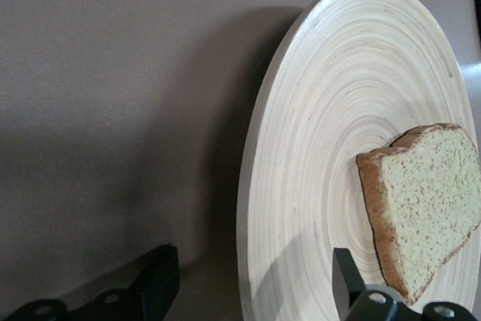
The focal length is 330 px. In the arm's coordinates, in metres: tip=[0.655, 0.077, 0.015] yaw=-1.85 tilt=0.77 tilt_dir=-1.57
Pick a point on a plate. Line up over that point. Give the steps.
Plate: at (323, 151)
Spot straight below the gripper: (254, 272)
Offset right in the picture ≈ 0.057 m
Offset up in the picture ≈ 0.064 m
Picture right, in the arm's axes = (cos(yaw), sin(yaw)) = (cos(-1.85), sin(-1.85)) = (-0.276, -0.961)
Picture up, in the arm's axes = (-sin(yaw), cos(yaw)) = (0.961, -0.276)
Move = offset right * picture right + offset up * picture up = 0.057 * (-0.276, -0.961) + 0.064 * (0.961, -0.276) = (0.046, -0.072) m
New position = tip + move = (0.655, 0.077) + (0.046, -0.072) = (0.701, 0.005) m
Distance to move = sqrt(0.046^2 + (-0.072)^2) = 0.085 m
Lined up before moving (within 0.02 m)? 0.085 >= 0.02, so no
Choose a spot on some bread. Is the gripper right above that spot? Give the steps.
Bread: at (427, 195)
Spot straight below the gripper: (254, 272)
Offset right in the picture ≈ 0.165 m
Offset up in the picture ≈ 0.033 m
Picture right, in the arm's axes = (cos(yaw), sin(yaw)) = (cos(-1.85), sin(-1.85)) = (-0.276, -0.961)
Picture up, in the arm's axes = (-sin(yaw), cos(yaw)) = (0.961, -0.276)
Move = offset right * picture right + offset up * picture up = 0.165 * (-0.276, -0.961) + 0.033 * (0.961, -0.276) = (-0.014, -0.168) m
New position = tip + move = (0.655, 0.077) + (-0.014, -0.168) = (0.641, -0.091) m
Distance to move = sqrt((-0.014)^2 + (-0.168)^2) = 0.169 m
Lined up (within 0.02 m)? 0.169 >= 0.02, so no
